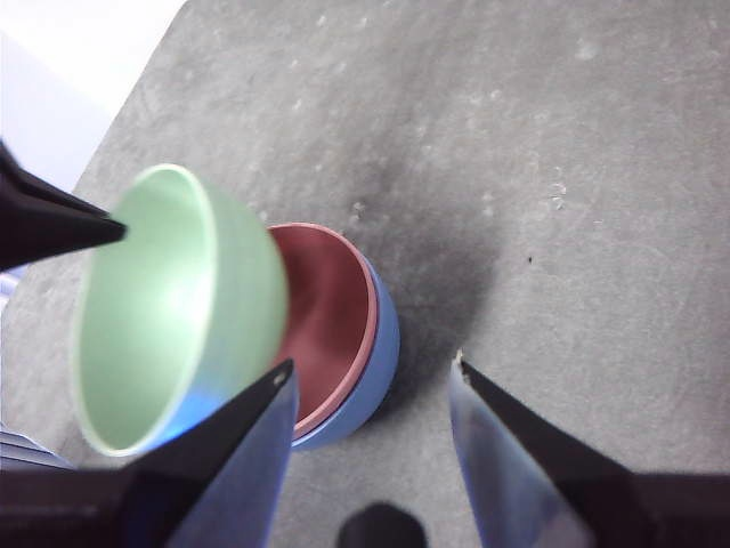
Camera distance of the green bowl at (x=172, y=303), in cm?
33.4

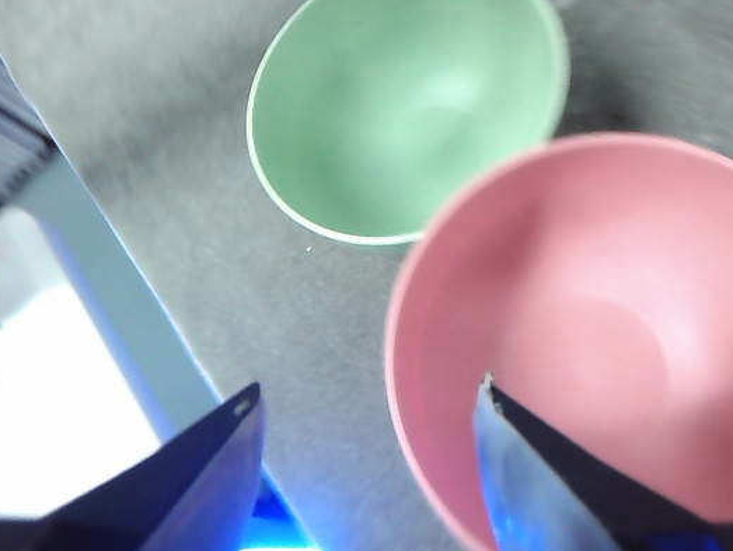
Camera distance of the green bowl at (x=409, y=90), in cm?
35.1

